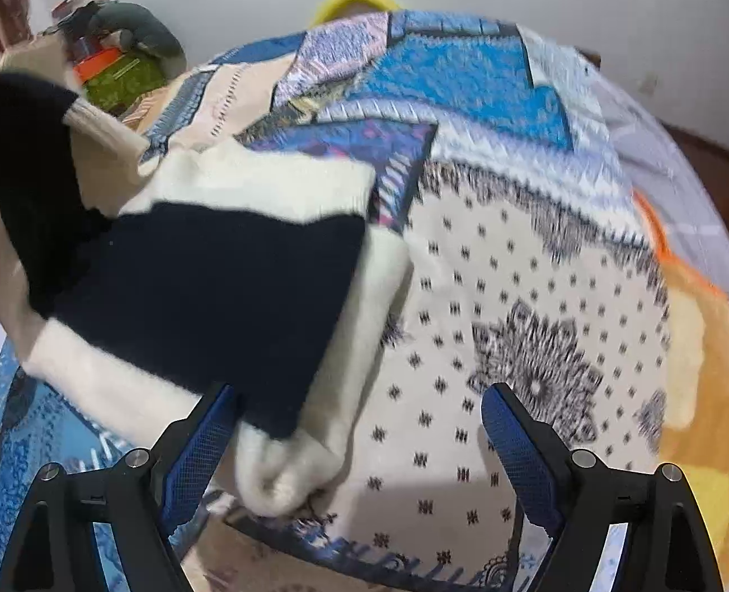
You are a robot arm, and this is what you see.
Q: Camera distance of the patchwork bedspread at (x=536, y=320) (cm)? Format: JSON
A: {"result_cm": 20.0}
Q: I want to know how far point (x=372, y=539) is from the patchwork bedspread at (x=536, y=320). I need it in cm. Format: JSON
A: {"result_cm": 16.0}
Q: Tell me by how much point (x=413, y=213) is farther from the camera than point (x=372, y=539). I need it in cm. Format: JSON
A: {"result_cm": 10.3}
